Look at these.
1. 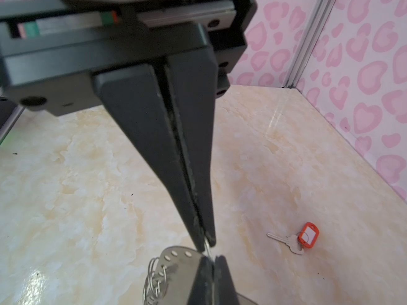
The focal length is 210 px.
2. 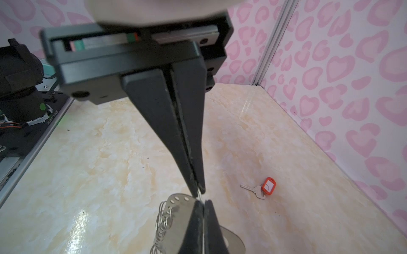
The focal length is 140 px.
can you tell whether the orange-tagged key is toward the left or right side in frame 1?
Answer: Right
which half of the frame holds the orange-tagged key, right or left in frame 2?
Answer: Right
